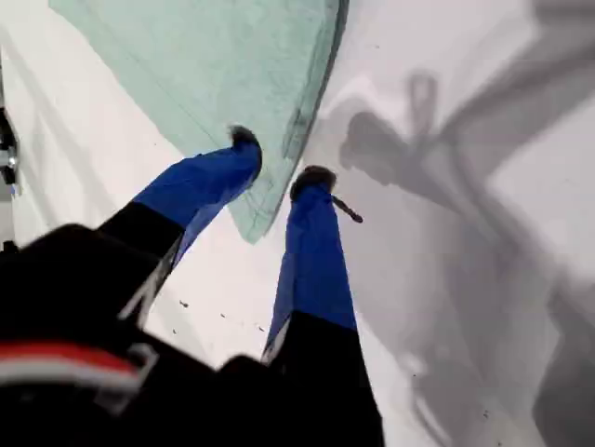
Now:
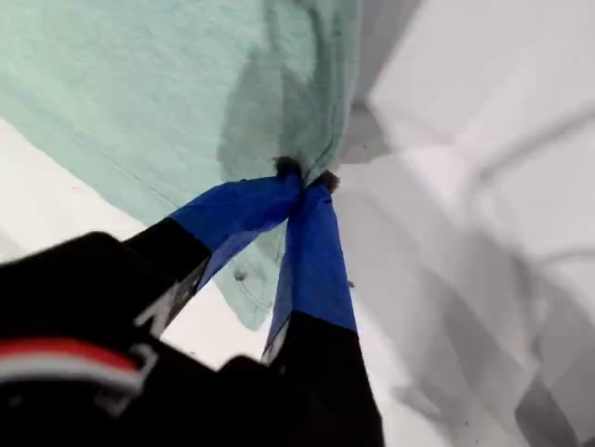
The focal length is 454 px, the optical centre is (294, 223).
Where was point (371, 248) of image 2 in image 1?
[360, 192]
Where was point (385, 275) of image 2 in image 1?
[374, 227]
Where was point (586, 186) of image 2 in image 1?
out of view
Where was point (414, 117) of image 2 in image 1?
[402, 15]
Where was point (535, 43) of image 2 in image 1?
out of view
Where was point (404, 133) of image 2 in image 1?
[393, 38]
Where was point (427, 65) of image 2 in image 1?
out of view
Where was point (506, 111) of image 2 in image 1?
out of view
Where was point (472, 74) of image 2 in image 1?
out of view
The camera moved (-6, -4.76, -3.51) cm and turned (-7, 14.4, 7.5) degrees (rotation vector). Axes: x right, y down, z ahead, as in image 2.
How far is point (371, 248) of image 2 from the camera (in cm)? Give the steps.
In image 1: (360, 192)
Lens distortion: small
Without the rotation = (360, 192) rotated by (7, -14.4, -7.5) degrees = (237, 135)
Disparity in x = 237 − 371 = -134 px
Pixels from centre = 237 − 294 = -57 px
Depth = (focal length × move right − pixels from centre × move ahead) ÷ disparity = (454 × (-6) − (-57) × (-3.51)) ÷ (-134) = (-2724 − 200.07) ÷ (-134) = -2924.07 ÷ (-134) = 21.8 cm
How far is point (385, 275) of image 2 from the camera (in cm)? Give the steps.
In image 1: (374, 227)
Lens distortion: small
Without the rotation = (374, 227) rotated by (7, -14.4, -7.5) degrees = (256, 168)
Disparity in x = 256 − 385 = -129 px
Pixels from centre = 256 − 294 = -38 px
Depth = (focal length × move right − pixels from centre × move ahead) ÷ disparity = (454 × (-6) − (-38) × (-3.51)) ÷ (-129) = (-2724 − 133.38) ÷ (-129) = -2857.38 ÷ (-129) = 22.2 cm
